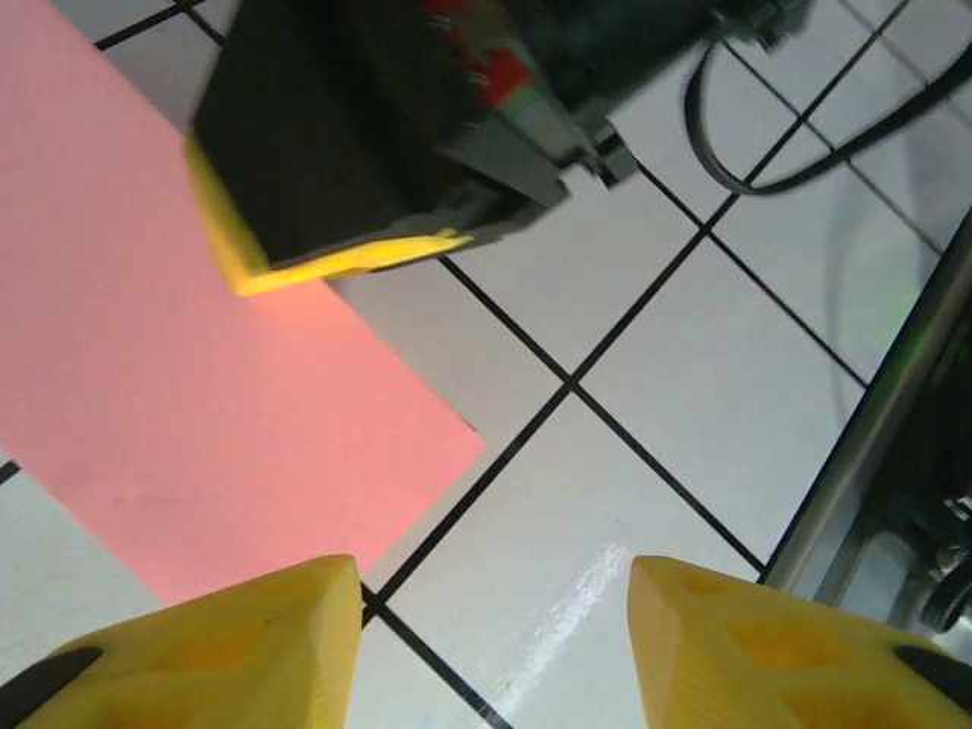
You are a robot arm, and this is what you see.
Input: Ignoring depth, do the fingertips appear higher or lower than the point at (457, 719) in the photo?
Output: higher
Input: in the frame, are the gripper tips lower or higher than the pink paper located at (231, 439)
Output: lower
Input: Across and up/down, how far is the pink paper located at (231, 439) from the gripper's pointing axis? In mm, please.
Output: 78 left, 28 down
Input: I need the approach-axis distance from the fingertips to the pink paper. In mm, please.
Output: 84
